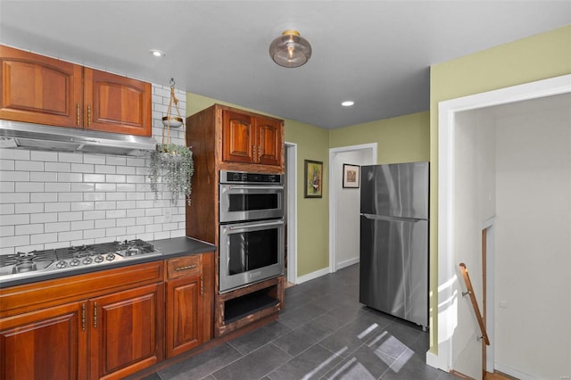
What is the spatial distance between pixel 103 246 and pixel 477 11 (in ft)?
10.5

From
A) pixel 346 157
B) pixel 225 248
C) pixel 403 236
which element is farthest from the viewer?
pixel 346 157

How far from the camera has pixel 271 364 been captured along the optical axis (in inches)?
88.5

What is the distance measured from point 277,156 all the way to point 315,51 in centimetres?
121

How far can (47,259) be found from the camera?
190cm

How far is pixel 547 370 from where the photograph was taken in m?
3.25

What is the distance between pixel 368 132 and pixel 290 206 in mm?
1686

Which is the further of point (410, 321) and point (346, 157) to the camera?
point (346, 157)

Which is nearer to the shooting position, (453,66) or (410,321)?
(453,66)

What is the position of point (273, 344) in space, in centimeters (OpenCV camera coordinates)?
(-11, 147, 253)

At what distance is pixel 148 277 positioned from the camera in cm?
206

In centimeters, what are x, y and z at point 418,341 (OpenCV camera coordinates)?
(133, 150, 265)

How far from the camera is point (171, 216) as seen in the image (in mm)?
2820

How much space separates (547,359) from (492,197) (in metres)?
2.03

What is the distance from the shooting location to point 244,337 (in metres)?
2.65

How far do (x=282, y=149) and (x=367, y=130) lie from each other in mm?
1821

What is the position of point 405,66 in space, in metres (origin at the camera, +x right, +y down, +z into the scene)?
(1.01, -1.04, 2.25)

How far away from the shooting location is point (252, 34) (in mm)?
1792

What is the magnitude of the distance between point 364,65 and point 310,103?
1.05m

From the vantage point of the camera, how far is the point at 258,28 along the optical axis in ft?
5.68

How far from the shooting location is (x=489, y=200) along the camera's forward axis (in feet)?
10.8

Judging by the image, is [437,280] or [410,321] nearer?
[437,280]

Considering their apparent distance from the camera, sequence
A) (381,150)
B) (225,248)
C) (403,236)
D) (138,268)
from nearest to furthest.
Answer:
(138,268) → (225,248) → (403,236) → (381,150)
